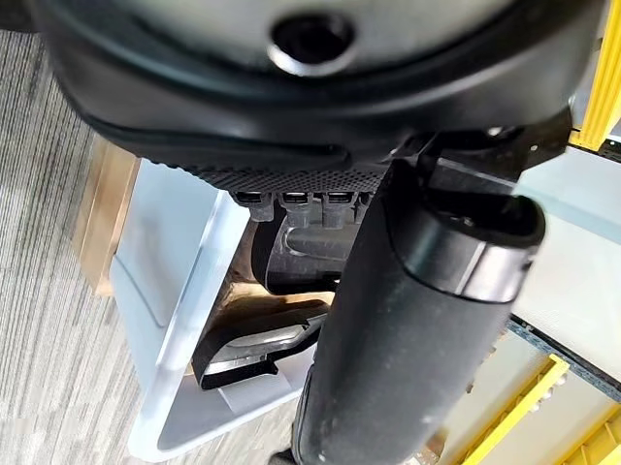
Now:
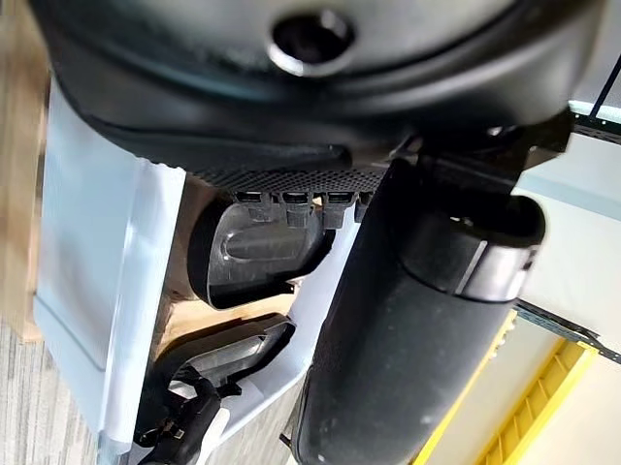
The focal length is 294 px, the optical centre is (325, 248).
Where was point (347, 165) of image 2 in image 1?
on the gripper
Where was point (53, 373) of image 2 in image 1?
[110, 329]
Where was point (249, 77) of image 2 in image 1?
on the gripper
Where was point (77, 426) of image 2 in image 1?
[118, 382]
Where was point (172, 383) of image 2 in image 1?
[214, 356]
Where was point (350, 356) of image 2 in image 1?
on the gripper
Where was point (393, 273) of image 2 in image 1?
on the gripper
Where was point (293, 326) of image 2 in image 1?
hidden
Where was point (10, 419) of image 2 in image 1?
[64, 363]
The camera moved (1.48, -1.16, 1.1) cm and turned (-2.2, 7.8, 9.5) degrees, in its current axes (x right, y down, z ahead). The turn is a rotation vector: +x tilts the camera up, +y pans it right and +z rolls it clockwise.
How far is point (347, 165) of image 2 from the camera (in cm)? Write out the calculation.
Match in image 1: it moves with the camera, so can't triangulate
Estimated depth ≈ 6.4 cm
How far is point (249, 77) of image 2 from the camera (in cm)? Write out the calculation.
Match in image 1: it moves with the camera, so can't triangulate
Estimated depth ≈ 4.5 cm
